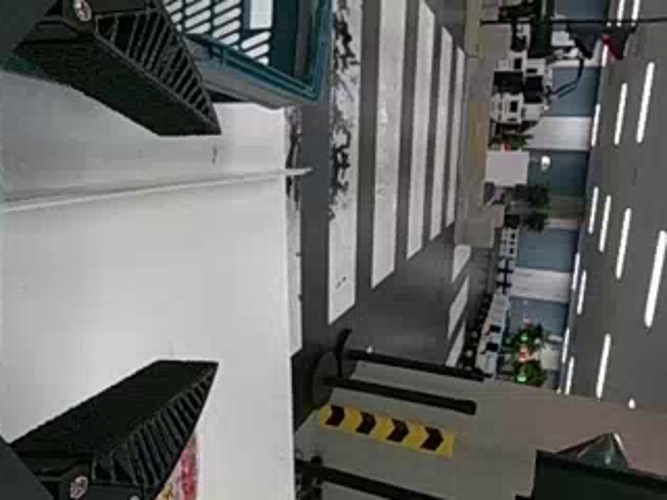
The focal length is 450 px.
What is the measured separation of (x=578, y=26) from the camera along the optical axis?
521.0 centimetres

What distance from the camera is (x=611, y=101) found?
10065mm

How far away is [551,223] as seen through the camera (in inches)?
515.96

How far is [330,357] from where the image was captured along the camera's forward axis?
264.8cm

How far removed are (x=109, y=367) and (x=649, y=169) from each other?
7786 mm

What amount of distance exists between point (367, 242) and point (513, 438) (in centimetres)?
150.6

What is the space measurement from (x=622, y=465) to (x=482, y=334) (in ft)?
27.729

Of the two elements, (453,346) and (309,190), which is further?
(453,346)

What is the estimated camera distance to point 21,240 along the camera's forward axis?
31.7 centimetres

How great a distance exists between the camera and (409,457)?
2429 mm

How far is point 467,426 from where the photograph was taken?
2.483 meters

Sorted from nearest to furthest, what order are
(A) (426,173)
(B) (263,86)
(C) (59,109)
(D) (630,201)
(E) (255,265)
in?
(B) (263,86) → (C) (59,109) → (E) (255,265) → (A) (426,173) → (D) (630,201)

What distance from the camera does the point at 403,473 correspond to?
96.71 inches

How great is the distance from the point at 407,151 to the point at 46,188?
3.617 meters

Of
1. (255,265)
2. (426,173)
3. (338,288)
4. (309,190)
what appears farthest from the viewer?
(426,173)

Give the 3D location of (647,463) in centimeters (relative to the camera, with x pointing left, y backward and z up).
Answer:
(-158.1, -211.9, -108.2)

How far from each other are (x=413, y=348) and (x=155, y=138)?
464.6 cm

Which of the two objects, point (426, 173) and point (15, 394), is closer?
point (15, 394)

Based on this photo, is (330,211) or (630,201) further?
(630,201)

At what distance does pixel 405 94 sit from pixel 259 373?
3.337 m

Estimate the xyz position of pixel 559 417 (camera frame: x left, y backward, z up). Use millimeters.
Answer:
(-1325, -2520, -985)

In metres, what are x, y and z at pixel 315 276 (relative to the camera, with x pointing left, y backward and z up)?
(0.087, -2.449, -0.140)

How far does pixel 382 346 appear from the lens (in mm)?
3748
